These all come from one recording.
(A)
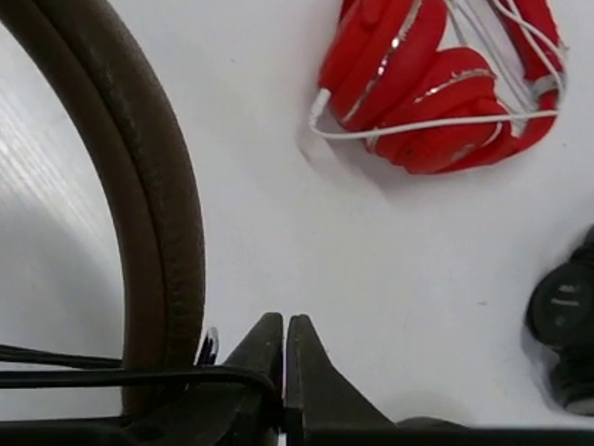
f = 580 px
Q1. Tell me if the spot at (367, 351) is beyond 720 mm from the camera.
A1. no

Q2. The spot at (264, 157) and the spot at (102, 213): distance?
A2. approx. 101 mm

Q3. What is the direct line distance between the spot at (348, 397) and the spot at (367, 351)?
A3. approx. 286 mm

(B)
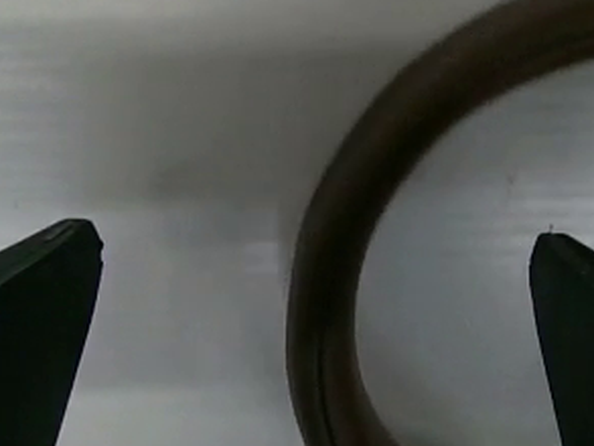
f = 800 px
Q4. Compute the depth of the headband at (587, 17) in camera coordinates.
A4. approx. 142 mm

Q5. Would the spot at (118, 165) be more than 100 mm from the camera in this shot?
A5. yes

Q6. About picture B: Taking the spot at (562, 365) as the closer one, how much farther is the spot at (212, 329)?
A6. approx. 65 mm

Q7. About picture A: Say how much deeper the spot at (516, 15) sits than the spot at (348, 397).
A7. approx. 316 mm

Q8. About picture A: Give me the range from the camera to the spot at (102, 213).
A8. approx. 314 mm

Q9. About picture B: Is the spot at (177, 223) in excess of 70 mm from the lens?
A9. yes

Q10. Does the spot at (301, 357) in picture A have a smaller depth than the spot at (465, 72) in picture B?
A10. yes

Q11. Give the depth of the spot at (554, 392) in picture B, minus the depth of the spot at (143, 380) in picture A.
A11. 29 mm

